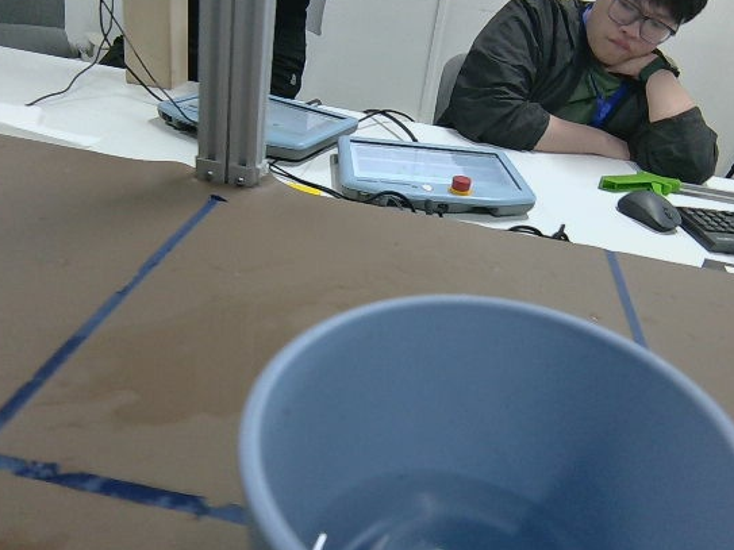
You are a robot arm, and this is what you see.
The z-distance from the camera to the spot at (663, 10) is 114 centimeters.
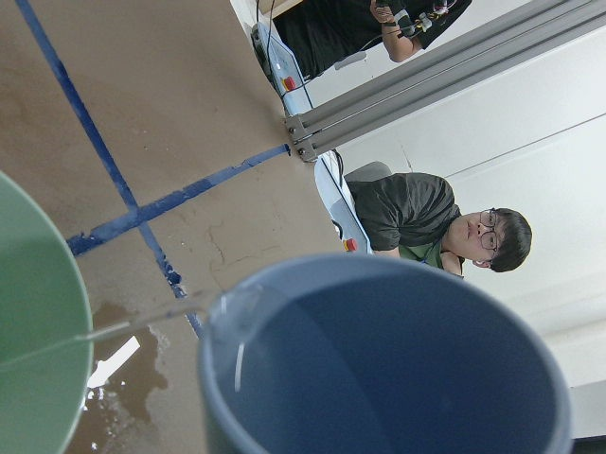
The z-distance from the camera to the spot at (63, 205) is 23 centimeters.
